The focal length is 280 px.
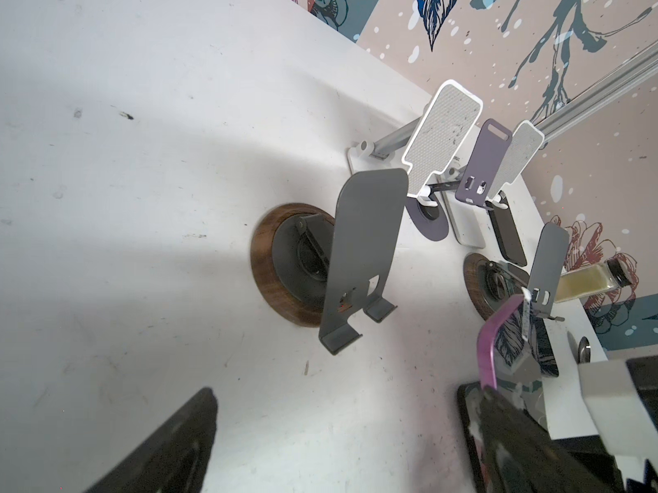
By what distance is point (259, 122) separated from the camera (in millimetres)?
248

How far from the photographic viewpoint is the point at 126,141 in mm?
179

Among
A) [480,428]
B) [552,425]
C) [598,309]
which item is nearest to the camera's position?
[480,428]

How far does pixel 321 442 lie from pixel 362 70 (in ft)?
1.402

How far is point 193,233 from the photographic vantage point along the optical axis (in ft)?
0.593

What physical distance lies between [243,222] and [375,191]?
0.328 ft

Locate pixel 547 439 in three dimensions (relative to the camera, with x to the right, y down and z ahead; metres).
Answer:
(0.055, 0.046, 0.068)

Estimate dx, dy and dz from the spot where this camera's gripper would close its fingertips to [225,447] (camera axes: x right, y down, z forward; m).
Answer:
(-0.058, 0.048, 0.052)

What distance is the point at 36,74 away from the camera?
0.166m

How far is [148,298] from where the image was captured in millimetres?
155

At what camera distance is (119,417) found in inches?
5.18

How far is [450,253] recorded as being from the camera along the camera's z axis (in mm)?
345

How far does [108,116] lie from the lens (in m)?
0.179

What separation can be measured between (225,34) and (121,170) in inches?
7.03

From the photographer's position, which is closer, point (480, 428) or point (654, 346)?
point (480, 428)

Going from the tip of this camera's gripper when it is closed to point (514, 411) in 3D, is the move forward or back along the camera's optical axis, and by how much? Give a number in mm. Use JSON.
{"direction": "back", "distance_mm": 19}

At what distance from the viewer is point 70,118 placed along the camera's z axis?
0.167 meters

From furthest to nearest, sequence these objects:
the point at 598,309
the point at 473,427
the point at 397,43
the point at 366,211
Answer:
the point at 598,309 > the point at 397,43 > the point at 473,427 > the point at 366,211

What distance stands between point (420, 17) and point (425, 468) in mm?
570

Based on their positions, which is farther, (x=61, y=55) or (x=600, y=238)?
(x=600, y=238)

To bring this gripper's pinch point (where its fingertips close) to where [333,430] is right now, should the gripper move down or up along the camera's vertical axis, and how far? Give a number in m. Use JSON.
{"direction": "down", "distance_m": 0.062}

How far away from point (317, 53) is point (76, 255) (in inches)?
13.04

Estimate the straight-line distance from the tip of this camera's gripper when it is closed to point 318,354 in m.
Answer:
0.102

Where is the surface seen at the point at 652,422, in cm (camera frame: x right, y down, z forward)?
(13.4, 6.8, 10.8)

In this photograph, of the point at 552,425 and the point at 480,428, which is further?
the point at 552,425

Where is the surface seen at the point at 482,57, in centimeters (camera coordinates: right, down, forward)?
(30.3, -35.0, 52.1)

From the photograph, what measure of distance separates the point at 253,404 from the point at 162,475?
0.095 meters
